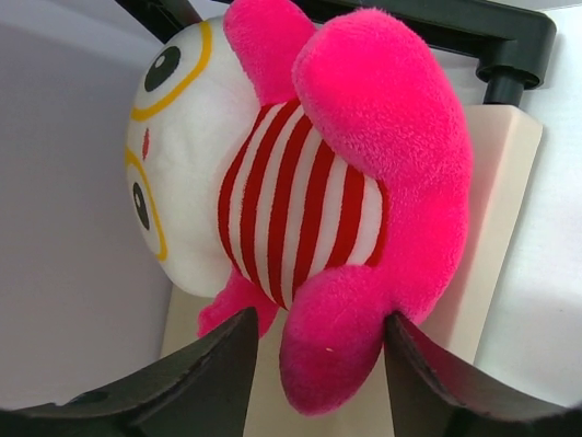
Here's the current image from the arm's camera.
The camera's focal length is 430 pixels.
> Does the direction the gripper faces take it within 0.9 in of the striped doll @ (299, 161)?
No
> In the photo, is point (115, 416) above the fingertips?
No.
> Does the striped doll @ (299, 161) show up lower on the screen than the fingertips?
No.
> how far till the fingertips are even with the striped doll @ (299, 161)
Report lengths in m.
0.030 m.
